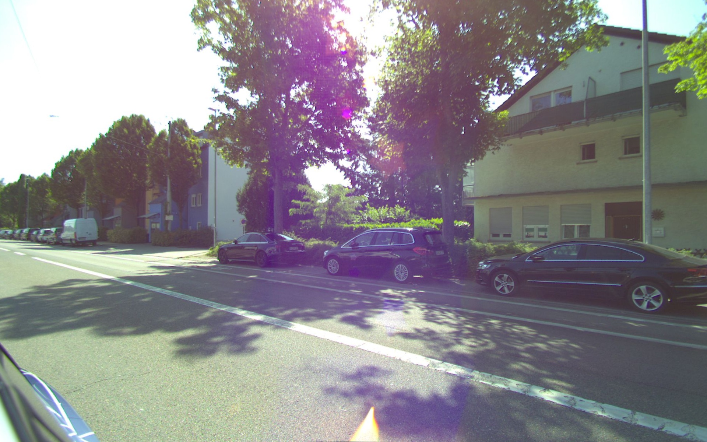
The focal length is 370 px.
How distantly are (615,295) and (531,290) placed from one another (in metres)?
1.54

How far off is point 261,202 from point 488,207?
14.4 meters

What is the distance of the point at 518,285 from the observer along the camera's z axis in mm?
8671

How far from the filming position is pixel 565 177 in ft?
56.5

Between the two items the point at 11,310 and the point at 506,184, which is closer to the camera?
the point at 11,310

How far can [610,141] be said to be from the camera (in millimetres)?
15895

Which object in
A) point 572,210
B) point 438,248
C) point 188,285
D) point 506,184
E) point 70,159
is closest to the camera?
point 188,285

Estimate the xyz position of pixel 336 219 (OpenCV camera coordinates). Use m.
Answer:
(-0.77, -0.01, 23.93)

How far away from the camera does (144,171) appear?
3797cm

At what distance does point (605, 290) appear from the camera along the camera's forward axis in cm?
755

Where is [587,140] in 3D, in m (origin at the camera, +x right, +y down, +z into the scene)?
(10.79, -3.48, 16.55)

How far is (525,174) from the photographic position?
18601 millimetres

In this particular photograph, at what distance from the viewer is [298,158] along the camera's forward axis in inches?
826

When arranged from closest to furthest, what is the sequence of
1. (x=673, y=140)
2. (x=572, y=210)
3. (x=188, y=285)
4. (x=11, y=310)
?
(x=11, y=310)
(x=188, y=285)
(x=673, y=140)
(x=572, y=210)

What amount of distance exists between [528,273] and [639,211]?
34.1 feet

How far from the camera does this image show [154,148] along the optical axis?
3277cm

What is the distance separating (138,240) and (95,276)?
95.9ft

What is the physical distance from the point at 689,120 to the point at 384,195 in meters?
25.0

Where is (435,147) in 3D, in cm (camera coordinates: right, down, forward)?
(305, -245, 1288)

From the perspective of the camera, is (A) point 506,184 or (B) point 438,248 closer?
(B) point 438,248

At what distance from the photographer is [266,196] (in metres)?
25.0

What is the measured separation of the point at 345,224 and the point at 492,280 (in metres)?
15.6

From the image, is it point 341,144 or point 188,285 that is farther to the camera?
point 341,144
